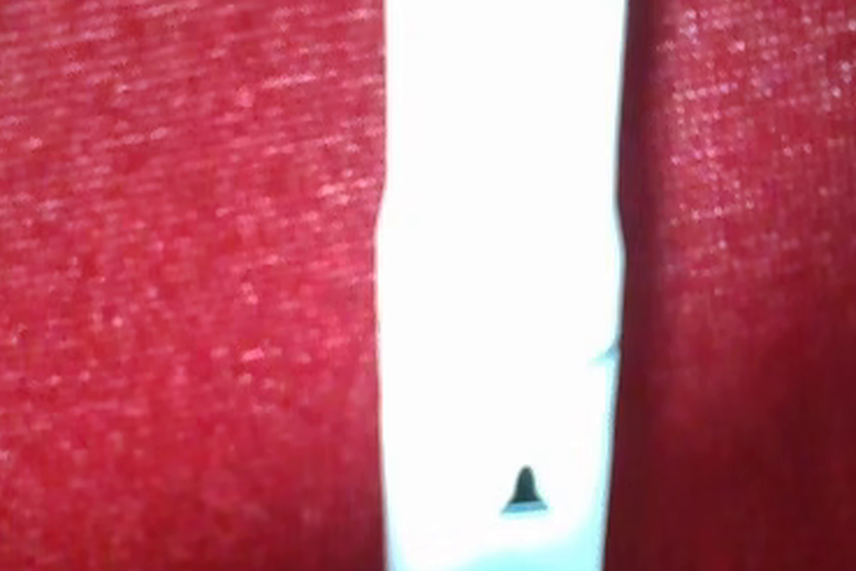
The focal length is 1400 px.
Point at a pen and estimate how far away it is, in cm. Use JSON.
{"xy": [506, 321], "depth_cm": 9.2}
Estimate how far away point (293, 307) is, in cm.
10.6
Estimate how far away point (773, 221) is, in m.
0.105
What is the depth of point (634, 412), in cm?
11.2
